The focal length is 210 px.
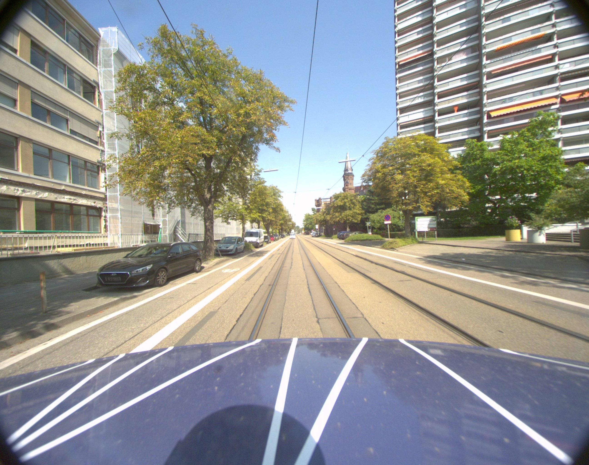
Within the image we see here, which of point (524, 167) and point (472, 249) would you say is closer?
point (472, 249)

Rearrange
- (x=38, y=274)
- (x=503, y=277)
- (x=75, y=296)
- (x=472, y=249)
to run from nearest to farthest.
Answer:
(x=75, y=296)
(x=503, y=277)
(x=38, y=274)
(x=472, y=249)

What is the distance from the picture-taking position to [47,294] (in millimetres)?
6494

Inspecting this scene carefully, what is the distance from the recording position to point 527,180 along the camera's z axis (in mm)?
19867

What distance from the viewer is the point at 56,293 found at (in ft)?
21.6

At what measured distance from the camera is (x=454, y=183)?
17.1 m

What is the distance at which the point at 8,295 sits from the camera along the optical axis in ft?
20.6

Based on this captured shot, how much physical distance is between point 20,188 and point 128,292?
1662cm

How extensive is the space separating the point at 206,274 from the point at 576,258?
16904mm

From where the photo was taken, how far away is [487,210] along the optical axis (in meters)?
24.8

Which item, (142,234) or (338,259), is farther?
(142,234)

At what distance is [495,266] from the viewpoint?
8.68 meters

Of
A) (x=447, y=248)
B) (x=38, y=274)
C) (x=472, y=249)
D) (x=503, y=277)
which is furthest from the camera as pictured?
(x=447, y=248)

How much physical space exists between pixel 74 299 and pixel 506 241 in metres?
27.6

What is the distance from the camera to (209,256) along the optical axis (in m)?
12.9

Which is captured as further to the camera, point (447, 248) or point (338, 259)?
point (447, 248)

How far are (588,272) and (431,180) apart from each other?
1241cm

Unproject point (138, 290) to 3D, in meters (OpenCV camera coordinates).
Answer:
(-4.85, 1.73, 6.39)

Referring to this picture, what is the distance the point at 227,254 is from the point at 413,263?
12.8 meters

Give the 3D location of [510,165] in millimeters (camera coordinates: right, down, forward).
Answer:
(20400, -6604, 19625)

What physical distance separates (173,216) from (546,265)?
108 ft

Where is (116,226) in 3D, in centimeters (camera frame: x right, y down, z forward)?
(-1893, -91, 2185)

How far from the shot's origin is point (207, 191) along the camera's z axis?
510 inches
